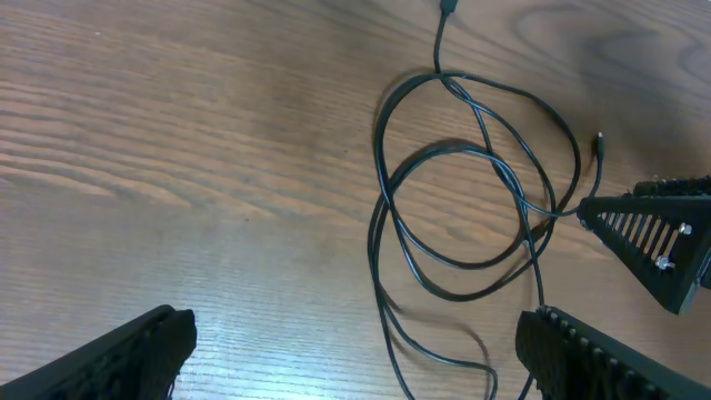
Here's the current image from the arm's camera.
1. How far away does point (166, 30) sit from the point where this was shot?
(A) 31.6cm
(B) 13.2cm
(C) 20.5cm
(A) 31.6cm
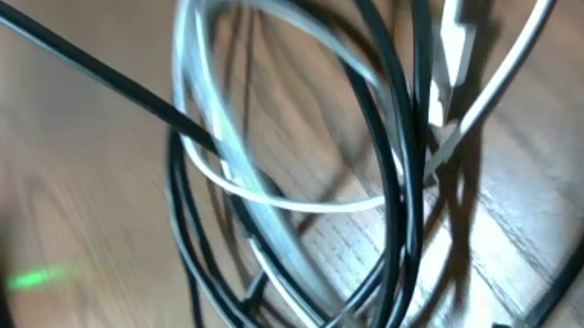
2. How far away does point (244, 217) sit from the point where this was shot?
(A) 11.2cm
(B) 34.3cm
(C) 19.6cm
(D) 60.1cm
(C) 19.6cm
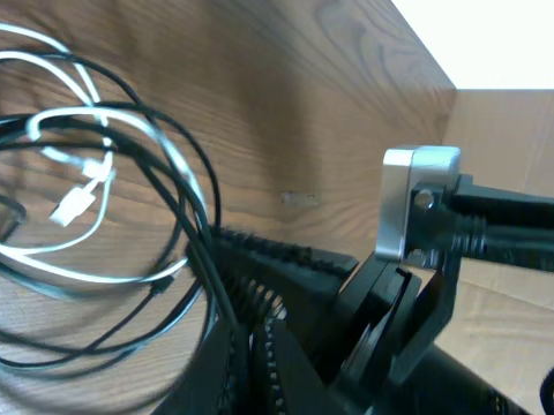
3. How far away does point (197, 253) sit from the point where this was shot?
(A) 18.4cm
(B) 26.9cm
(A) 18.4cm
